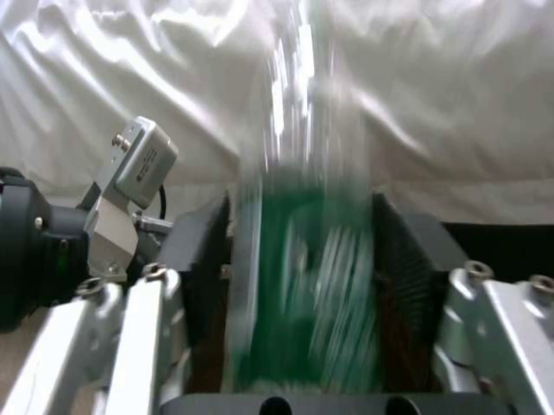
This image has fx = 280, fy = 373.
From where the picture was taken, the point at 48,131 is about 0.343 m away.
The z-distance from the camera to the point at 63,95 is 0.322 m.
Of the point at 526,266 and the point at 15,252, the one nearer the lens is the point at 15,252.
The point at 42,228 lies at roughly 0.149 m from the camera.
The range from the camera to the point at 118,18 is 0.284 m.
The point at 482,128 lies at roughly 0.256 m from the camera.
